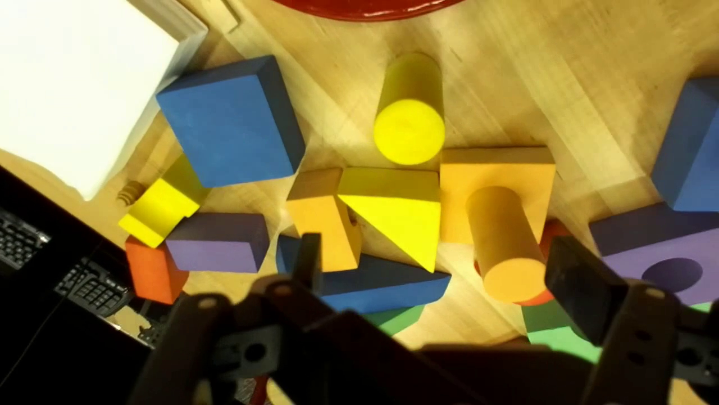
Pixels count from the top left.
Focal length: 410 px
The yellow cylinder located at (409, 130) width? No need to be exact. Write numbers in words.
Thirty-four millimetres.
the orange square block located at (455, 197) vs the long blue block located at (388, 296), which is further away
The long blue block.
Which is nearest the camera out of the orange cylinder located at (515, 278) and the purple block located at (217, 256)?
The orange cylinder.
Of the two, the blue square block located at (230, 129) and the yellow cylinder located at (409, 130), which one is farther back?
The blue square block.
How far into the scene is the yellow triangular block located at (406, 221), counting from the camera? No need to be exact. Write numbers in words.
Three hundred millimetres.
